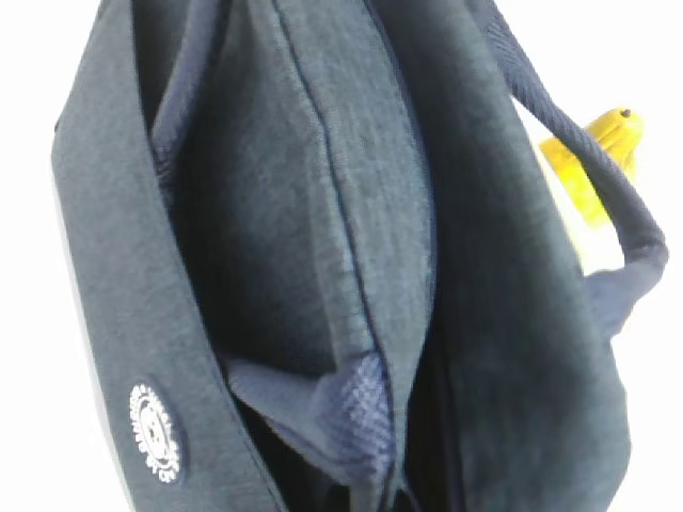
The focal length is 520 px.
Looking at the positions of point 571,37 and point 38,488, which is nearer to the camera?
point 38,488

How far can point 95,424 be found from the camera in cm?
25.6

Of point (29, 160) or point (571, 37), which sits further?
point (571, 37)

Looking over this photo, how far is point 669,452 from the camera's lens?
36.9 centimetres

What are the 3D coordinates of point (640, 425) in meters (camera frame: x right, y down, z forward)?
(0.209, 0.130, 0.370)

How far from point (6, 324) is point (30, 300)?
0.015 metres

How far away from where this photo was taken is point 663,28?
1.763 ft

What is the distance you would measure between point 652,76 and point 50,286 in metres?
0.530

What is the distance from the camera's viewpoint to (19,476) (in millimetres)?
239

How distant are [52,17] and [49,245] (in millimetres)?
141

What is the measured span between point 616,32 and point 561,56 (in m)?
0.085

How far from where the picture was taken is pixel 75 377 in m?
0.259

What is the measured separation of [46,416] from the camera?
25.0 centimetres

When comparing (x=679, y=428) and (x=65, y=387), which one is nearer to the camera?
(x=65, y=387)

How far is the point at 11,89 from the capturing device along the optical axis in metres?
0.293

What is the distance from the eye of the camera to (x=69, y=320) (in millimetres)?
265

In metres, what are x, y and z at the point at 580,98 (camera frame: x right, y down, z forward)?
(0.208, -0.123, 0.462)
